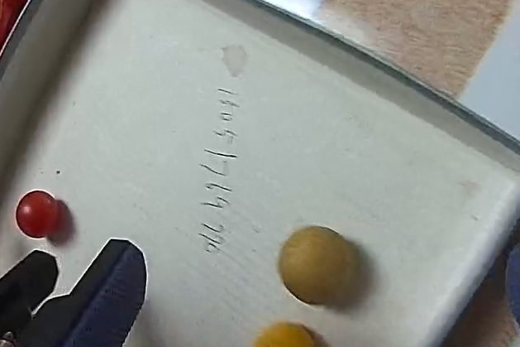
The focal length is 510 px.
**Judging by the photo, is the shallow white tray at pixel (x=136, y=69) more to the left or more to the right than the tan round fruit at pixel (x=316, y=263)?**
Left

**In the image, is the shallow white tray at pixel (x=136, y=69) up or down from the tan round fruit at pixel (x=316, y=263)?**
Up

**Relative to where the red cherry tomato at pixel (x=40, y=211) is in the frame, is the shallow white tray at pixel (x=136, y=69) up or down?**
Up

